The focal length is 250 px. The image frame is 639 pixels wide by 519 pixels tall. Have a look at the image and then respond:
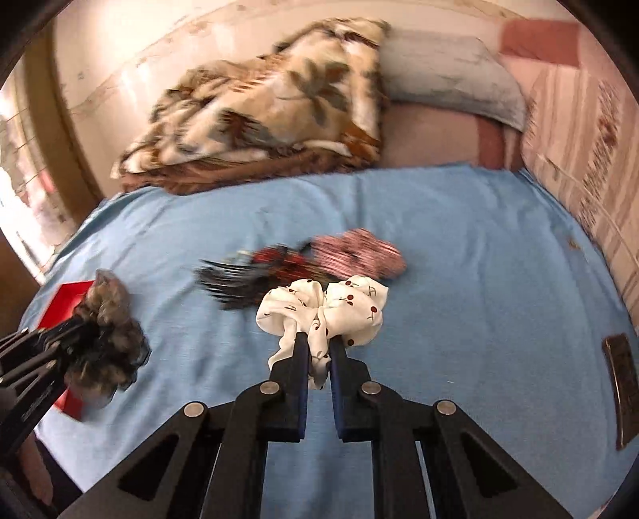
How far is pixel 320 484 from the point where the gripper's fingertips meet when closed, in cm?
12.3

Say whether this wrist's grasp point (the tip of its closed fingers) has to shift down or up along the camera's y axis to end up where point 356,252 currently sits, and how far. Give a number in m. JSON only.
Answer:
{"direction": "up", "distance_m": 0.060}

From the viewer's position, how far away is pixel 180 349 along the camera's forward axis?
0.24 meters

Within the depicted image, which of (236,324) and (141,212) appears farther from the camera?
(141,212)

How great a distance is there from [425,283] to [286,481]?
9.59 inches

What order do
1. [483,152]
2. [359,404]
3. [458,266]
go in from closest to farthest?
1. [359,404]
2. [458,266]
3. [483,152]

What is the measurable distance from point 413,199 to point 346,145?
0.20 meters

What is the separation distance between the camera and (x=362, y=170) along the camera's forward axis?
0.49 metres

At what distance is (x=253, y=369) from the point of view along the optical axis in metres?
0.22

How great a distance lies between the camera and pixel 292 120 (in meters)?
0.42

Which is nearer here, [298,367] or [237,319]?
[298,367]

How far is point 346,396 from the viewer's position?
0.07 meters

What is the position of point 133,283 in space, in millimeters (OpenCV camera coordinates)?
(-312, 13, 336)

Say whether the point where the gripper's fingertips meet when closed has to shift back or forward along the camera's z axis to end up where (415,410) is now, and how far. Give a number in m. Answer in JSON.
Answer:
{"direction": "back", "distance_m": 0.062}

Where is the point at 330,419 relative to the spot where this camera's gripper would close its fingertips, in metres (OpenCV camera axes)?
(0.011, 0.082, 0.048)

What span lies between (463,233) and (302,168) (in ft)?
1.17

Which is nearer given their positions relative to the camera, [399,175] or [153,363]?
[153,363]

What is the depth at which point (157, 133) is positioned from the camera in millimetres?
506

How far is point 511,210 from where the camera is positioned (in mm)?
326

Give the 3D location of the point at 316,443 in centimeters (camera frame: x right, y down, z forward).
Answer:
(0.1, 13.4, 16.3)

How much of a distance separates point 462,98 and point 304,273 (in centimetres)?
50.2

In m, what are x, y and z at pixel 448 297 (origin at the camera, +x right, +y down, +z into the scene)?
(0.146, 0.024, 0.241)

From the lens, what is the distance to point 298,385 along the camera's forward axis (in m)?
0.08

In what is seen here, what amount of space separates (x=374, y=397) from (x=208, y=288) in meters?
0.24

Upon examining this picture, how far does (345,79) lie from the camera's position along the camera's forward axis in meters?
0.36

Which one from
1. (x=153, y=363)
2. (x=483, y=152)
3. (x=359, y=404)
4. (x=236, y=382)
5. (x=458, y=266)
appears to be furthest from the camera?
(x=483, y=152)

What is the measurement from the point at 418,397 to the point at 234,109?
1.859 ft
